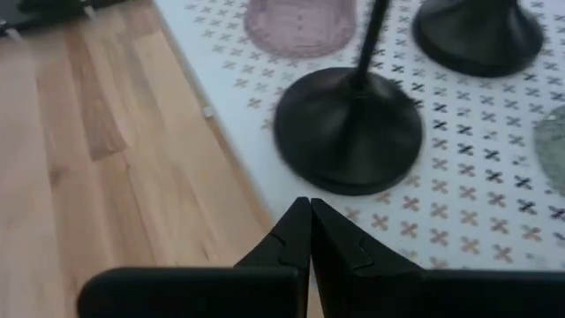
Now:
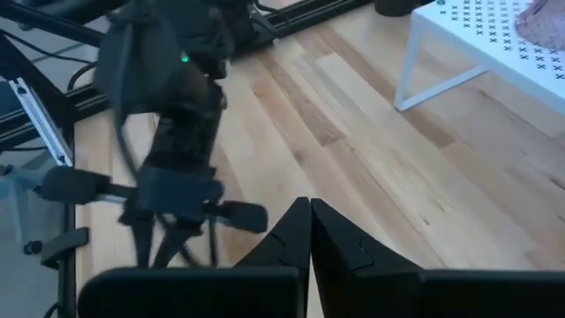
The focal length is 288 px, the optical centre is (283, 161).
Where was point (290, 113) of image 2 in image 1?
[71, 112]
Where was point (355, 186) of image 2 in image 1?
[110, 221]
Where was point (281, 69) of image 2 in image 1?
[85, 50]
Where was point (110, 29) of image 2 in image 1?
moved
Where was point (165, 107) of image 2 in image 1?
moved
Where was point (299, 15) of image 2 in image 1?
out of view
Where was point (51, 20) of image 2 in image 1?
out of view
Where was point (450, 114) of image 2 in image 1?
hidden
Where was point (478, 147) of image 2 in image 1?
hidden
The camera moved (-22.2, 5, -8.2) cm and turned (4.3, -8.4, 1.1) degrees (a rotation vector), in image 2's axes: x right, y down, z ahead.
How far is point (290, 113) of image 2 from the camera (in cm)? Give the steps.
Match in image 1: (71, 112)
Lens distortion: small
Without the rotation = (71, 112) rotated by (-4.3, 8.4, -1.1) degrees = (131, 141)
Parallax in x = 131 - 290 = -159 px
Pixels from centre = 131 - 283 = -152 px
Depth = (focal length * move right - pixels from centre * move ahead) / parallax = (288 * (-22.2) - (-152) * (-8.2)) / (-159) = (-6393.6 - 1246.4) / (-159) = -7640 / (-159) = 48.1 cm
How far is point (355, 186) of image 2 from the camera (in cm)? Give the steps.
Match in image 1: (110, 221)
Lens distortion: small
Without the rotation = (110, 221) rotated by (-4.3, 8.4, -1.1) degrees = (162, 242)
Parallax in x = 162 - 355 = -193 px
Pixels from centre = 162 - 283 = -121 px
Depth = (focal length * move right - pixels from centre * move ahead) / parallax = (288 * (-22.2) - (-121) * (-8.2)) / (-193) = (-6393.6 - 992.2) / (-193) = -7385.8 / (-193) = 38.3 cm
